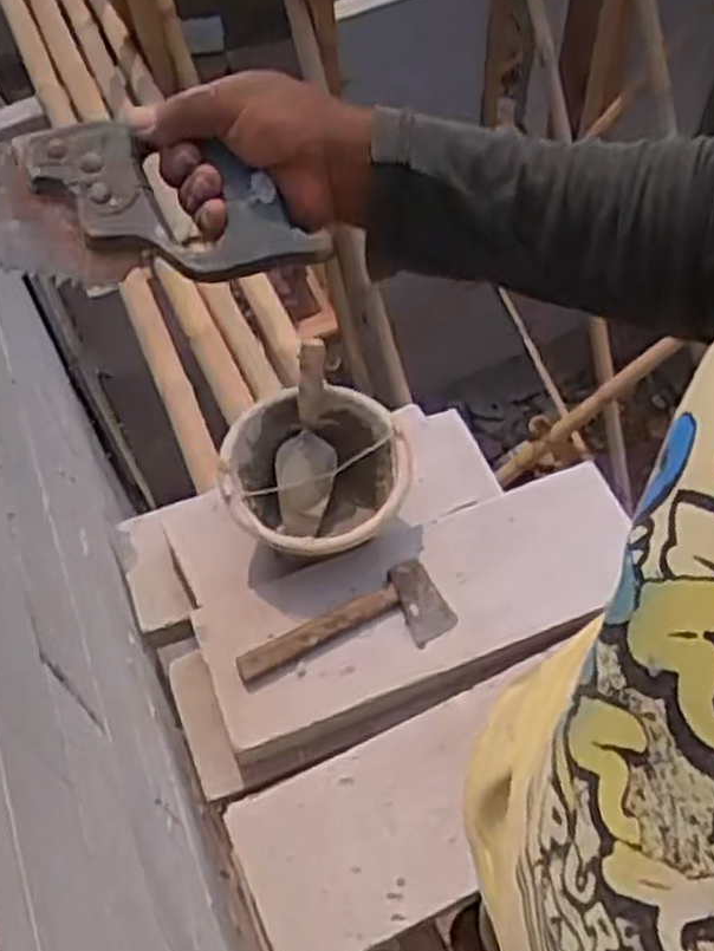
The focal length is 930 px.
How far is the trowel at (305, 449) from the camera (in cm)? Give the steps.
Edge pixels: (311, 339), (311, 539)
True size ≈ 27.9 cm
Size in pixels = 539 - 339 = 200 px
Distance = focal length · true size / size in pixels = 930 · 27.9 / 200 = 129.7 cm
